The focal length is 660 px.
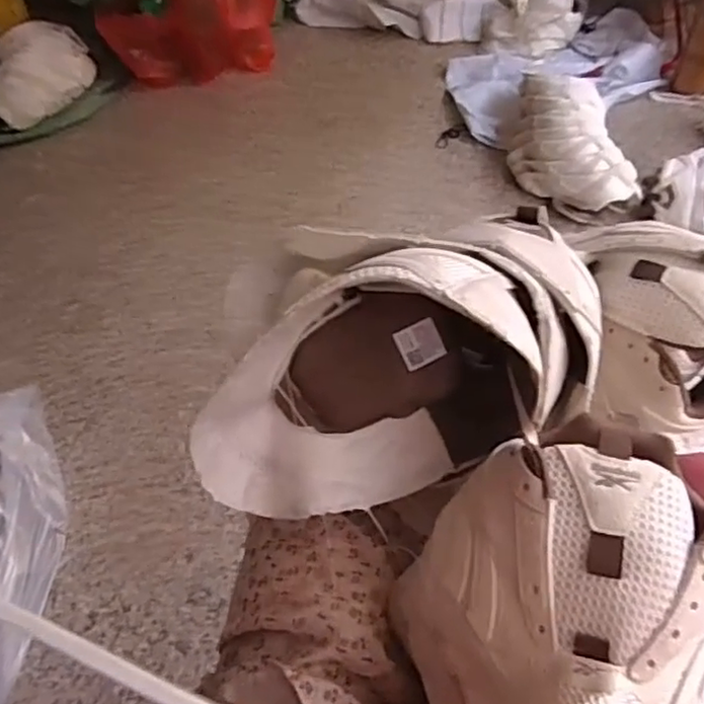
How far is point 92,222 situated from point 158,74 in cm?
51.3

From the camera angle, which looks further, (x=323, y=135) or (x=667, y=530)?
(x=323, y=135)

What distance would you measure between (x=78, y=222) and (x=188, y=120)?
373 mm

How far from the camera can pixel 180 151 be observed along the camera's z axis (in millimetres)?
1414

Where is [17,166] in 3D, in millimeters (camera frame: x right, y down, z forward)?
(-685, -380, 1382)

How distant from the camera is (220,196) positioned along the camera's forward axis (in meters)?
1.326

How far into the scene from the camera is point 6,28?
1597mm

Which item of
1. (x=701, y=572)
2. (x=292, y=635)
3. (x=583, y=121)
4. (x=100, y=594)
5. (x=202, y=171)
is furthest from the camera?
(x=202, y=171)

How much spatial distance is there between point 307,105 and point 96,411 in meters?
0.906

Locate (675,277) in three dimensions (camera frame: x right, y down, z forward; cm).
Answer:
(20.0, -4.6, 40.6)

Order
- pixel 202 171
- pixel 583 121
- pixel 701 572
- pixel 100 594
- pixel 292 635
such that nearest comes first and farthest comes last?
pixel 701 572 < pixel 292 635 < pixel 100 594 < pixel 583 121 < pixel 202 171

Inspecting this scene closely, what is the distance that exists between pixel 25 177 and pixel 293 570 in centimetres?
122.8

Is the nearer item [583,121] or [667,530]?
[667,530]

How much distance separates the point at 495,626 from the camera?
317 millimetres

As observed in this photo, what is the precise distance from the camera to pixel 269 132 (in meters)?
1.501

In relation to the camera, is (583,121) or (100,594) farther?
(583,121)

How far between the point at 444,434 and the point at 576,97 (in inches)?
41.57

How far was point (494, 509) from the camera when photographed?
332 mm

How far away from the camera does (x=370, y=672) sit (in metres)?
0.376

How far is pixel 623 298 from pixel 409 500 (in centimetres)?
19.3

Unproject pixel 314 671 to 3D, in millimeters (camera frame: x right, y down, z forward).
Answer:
(-22, 184, 380)

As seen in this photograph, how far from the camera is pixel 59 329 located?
3.716 feet

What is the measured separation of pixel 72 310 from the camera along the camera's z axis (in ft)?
3.785
